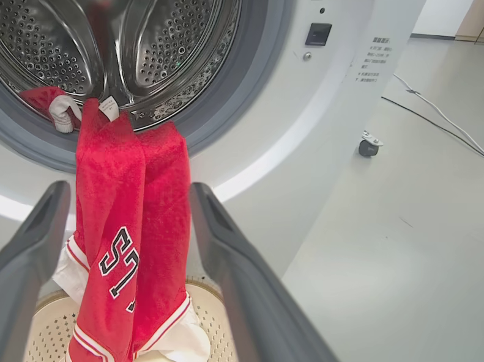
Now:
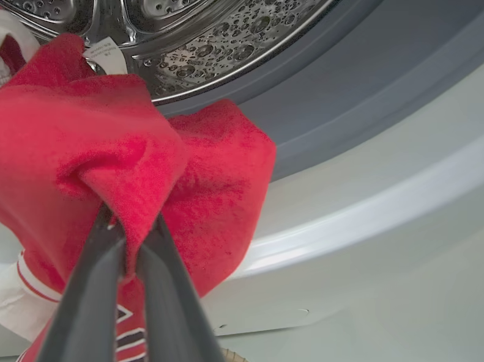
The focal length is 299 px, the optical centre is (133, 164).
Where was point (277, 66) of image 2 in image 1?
[192, 107]
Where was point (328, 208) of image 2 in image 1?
[233, 175]
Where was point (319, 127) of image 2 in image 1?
[204, 129]
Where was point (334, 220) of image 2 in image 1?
[238, 182]
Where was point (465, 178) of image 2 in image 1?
[290, 149]
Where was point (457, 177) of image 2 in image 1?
[286, 149]
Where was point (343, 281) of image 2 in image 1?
[268, 232]
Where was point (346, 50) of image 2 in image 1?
[214, 98]
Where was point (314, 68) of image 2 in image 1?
[204, 106]
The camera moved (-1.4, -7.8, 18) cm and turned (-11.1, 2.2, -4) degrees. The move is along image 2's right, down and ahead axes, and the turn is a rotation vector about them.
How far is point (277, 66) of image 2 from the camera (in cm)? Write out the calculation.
Match in image 1: (192, 107)
Lens distortion: small
Corrected for the turn = (192, 107) rotated by (11.1, -2.2, 4) degrees = (189, 49)
Disparity in x = 189 - 277 = -88 px
Pixels from centre = 189 - 133 = 56 px
Depth = (focal length × move right - pixels from centre × move ahead) / disparity = (299 × (-1.4) - 56 × 18) / (-88) = (-418.6 - 1008) / (-88) = -1426.6 / (-88) = 16.2 cm
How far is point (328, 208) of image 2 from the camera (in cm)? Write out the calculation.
Match in image 1: (233, 175)
Lens distortion: small
Corrected for the turn = (233, 175) rotated by (11.1, -2.2, 4) degrees = (222, 124)
Disparity in x = 222 - 328 = -106 px
Pixels from centre = 222 - 133 = 89 px
Depth = (focal length × move right - pixels from centre × move ahead) / disparity = (299 × (-1.4) - 89 × 18) / (-106) = (-418.6 - 1602) / (-106) = -2020.6 / (-106) = 19.1 cm
